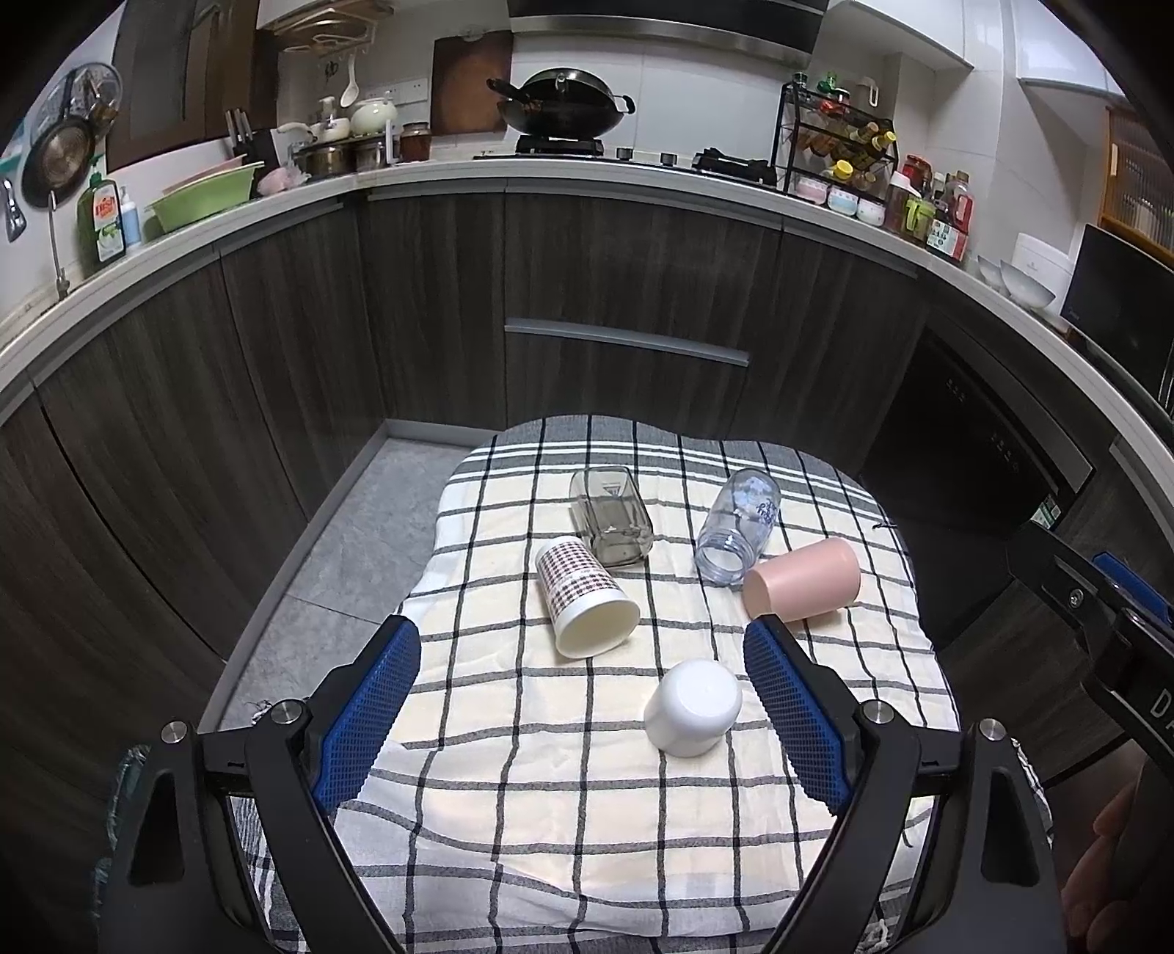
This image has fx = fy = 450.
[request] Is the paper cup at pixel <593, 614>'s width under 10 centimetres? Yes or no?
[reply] Yes
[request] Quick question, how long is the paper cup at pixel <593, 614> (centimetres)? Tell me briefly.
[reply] Maybe 10.6 centimetres.
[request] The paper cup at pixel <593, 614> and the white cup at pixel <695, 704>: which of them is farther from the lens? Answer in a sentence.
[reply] That's the paper cup.
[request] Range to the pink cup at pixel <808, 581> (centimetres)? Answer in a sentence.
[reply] It's 38.1 centimetres away.
